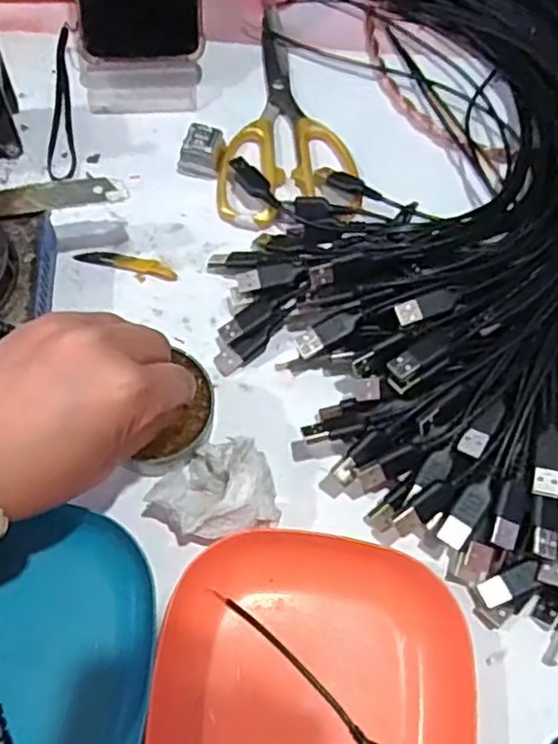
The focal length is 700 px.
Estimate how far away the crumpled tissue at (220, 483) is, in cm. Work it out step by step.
Edge pixels: (142, 515), (273, 480)
Real size across the line of sight ≈ 6.7 cm
Apparent size = √((273 − 142)² + (515 − 480)²) = 136 px
Depth = focal length × real size / apparent size = 700 × 6.7 / 136 = 34.5 cm
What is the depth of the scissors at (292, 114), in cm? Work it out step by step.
Edge pixels: (266, 5), (354, 175)
Real size across the line of sight ≈ 12.5 cm
Apparent size = √((354 − 266)² + (175 − 5)²) = 191 px
Depth = focal length × real size / apparent size = 700 × 12.5 / 191 = 45.8 cm
